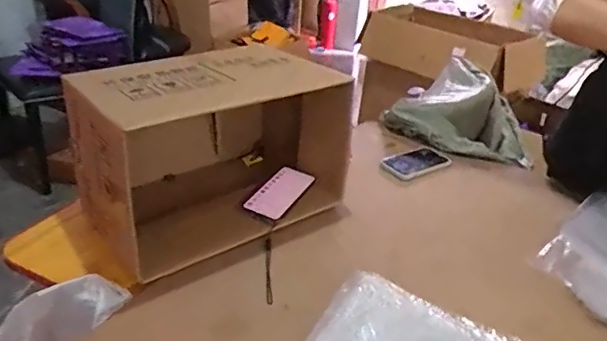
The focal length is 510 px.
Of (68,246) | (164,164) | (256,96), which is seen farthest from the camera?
(164,164)

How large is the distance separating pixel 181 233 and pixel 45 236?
0.234 metres

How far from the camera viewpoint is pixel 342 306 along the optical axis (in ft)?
2.360

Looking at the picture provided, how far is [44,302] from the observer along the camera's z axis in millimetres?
722

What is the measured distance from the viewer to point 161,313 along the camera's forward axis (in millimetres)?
701

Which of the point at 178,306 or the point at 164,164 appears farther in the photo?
the point at 164,164

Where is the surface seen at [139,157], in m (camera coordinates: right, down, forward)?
(-0.318, -0.025, 0.979)

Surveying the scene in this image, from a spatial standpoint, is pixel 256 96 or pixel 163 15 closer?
pixel 256 96

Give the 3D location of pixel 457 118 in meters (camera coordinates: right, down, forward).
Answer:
(0.411, -0.140, 1.350)

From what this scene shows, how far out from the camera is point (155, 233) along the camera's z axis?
804mm

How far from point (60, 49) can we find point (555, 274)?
2.255 meters

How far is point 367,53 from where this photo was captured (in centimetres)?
271.9

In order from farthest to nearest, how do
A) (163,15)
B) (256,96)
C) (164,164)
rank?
(163,15) → (164,164) → (256,96)

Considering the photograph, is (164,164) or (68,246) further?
(164,164)

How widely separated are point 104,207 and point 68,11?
1927mm

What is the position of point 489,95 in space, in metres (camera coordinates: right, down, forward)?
(0.527, -0.213, 1.436)

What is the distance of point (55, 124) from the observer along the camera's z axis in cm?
241.4

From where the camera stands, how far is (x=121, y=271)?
2.706 ft

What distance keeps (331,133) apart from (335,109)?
4.8 cm

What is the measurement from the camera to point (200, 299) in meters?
0.720

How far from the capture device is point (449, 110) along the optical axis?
135.4 centimetres

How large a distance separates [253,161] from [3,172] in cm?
186.9

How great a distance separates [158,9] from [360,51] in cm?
112.8
